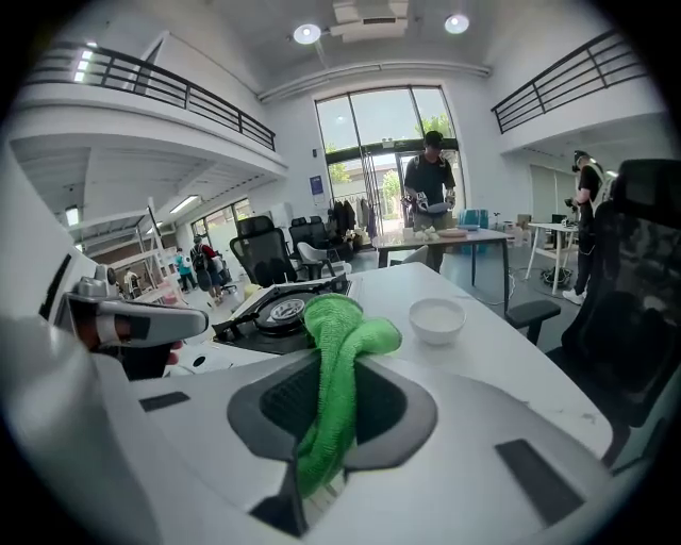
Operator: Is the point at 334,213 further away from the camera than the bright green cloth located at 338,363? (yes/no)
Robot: Yes.
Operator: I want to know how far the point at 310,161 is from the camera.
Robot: 3.42 metres.
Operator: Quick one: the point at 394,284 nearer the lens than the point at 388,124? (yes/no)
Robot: Yes.
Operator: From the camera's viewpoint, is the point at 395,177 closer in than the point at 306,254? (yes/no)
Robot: No.
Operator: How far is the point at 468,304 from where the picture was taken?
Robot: 0.31 metres.
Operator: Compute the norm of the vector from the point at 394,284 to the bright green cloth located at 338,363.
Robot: 0.42 metres.
